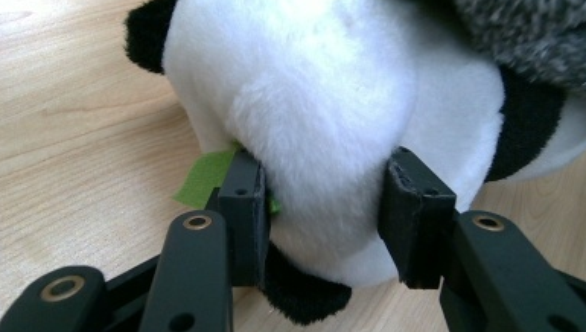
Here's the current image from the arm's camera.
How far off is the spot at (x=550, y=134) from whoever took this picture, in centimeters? approximately 13.4 centimeters
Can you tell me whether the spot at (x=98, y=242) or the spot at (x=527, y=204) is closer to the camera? the spot at (x=98, y=242)
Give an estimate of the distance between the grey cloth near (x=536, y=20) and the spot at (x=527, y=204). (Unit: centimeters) approximately 19.4 centimeters
